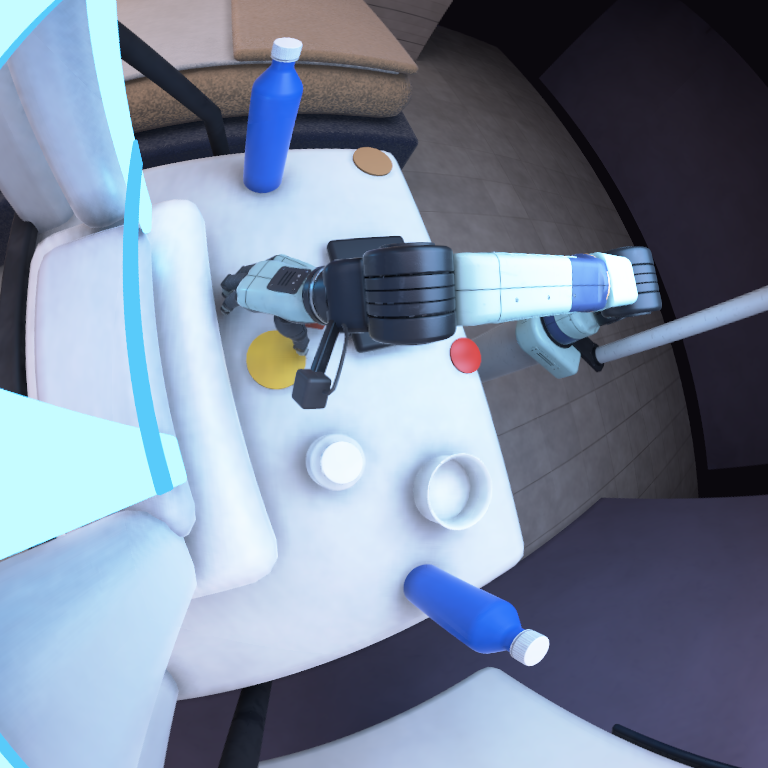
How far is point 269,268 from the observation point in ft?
1.120

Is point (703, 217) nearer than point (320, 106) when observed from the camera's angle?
No

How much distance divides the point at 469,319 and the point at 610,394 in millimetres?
2476

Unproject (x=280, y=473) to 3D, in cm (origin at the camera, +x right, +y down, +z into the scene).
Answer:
(-13.1, 11.3, 41.6)

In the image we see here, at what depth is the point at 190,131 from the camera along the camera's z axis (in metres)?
0.947

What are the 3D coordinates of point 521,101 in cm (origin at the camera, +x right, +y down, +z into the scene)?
(158.3, -325.3, 283.0)

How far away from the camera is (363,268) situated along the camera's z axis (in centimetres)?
26.4

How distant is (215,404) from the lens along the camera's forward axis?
0.318m

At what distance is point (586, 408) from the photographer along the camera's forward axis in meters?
2.024

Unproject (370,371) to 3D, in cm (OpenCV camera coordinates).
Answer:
(-1.9, -1.8, 48.7)

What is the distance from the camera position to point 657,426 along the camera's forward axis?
241.5 centimetres

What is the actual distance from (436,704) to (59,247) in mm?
901

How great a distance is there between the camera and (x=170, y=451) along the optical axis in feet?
0.701

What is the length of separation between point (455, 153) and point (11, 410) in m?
2.696

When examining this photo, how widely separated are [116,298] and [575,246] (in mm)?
2989

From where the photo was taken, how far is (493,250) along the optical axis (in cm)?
197.1

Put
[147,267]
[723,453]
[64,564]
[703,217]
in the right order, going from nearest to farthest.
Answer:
[64,564], [147,267], [703,217], [723,453]

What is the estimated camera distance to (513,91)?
9.338 feet

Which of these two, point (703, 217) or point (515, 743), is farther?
point (703, 217)

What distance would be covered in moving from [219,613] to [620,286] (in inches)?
25.94

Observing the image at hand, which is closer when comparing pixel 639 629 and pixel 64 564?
pixel 64 564

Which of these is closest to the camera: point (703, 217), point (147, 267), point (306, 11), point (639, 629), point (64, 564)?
point (64, 564)

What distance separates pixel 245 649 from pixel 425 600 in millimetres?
255
